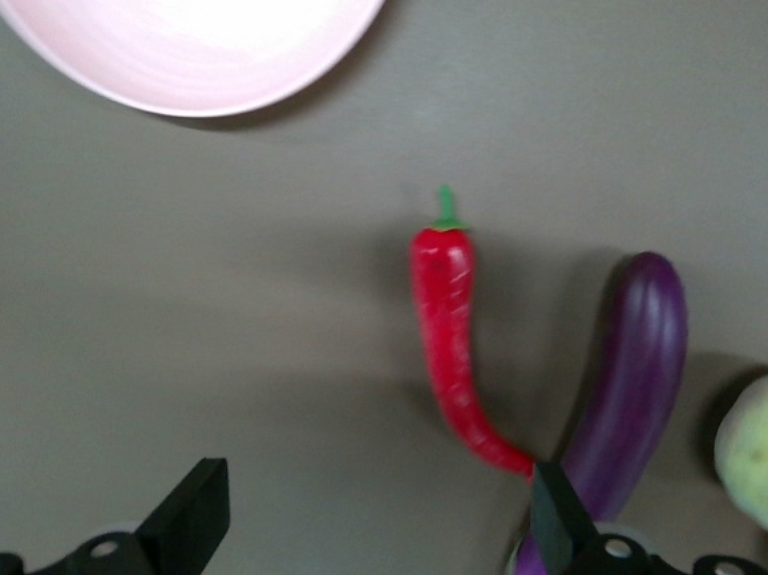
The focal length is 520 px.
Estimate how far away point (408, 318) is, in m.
0.281
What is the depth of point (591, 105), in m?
0.253
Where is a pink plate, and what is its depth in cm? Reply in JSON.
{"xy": [186, 32], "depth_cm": 24.6}
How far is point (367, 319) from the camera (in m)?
0.281
